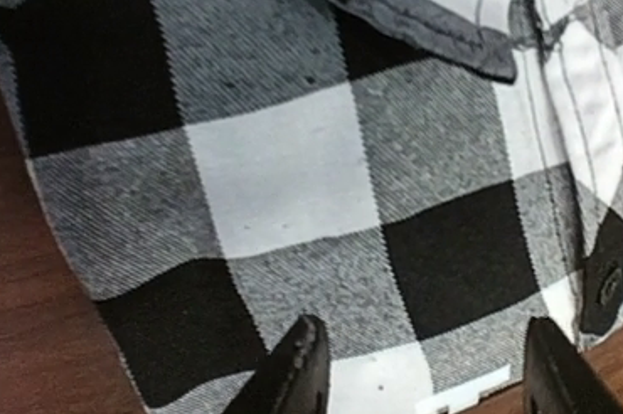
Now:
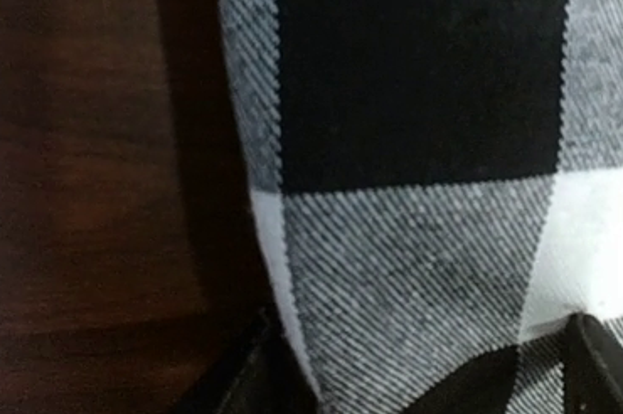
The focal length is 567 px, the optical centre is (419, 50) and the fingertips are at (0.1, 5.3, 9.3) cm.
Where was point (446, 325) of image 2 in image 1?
[160, 235]
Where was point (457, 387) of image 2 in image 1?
[193, 281]
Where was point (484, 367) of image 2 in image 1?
[214, 268]
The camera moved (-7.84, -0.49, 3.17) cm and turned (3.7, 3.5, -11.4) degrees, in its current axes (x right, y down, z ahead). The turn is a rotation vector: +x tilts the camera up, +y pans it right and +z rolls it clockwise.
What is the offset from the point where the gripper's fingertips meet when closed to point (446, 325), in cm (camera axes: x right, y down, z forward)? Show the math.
In image 1: (160, 235)
Lens distortion: too large to triangulate
Depth ~ 7.4 cm
Right of the camera ~ 0.4 cm
Down from the camera ~ 3.9 cm
From the fingertips = (right, down, depth) - fingertips = (0.4, 3.9, 7.4) - (0.1, 5.3, 9.3) = (0.3, -1.4, -1.9) cm
Between the fingers? no
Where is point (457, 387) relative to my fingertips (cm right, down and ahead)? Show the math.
In image 1: (193, 281)
Lens distortion: too large to triangulate
Depth ~ 7.7 cm
Right of the camera ~ 0.6 cm
Down from the camera ~ 5.2 cm
From the fingertips = (right, down, depth) - fingertips = (0.6, 5.2, 7.7) - (0.1, 5.3, 9.3) = (0.5, -0.1, -1.6) cm
Between the fingers? yes
